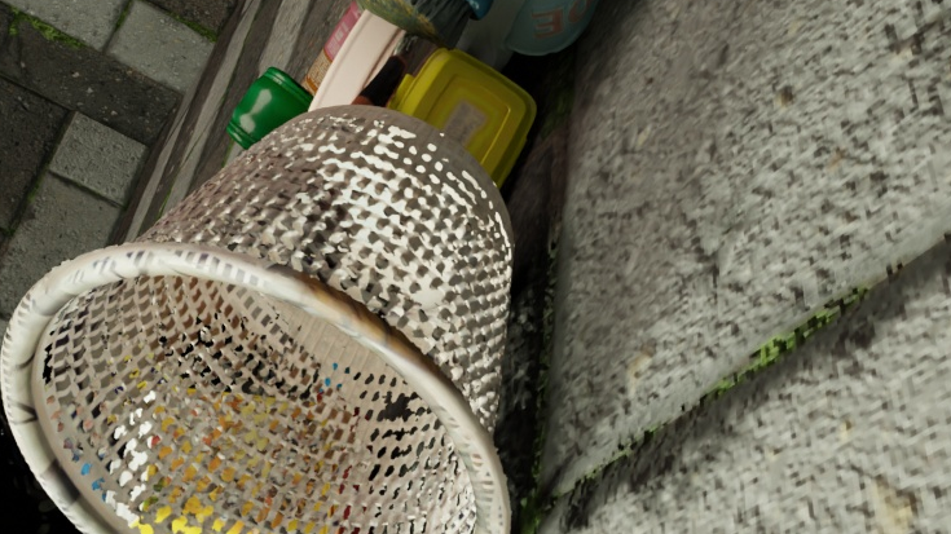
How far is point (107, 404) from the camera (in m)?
0.71
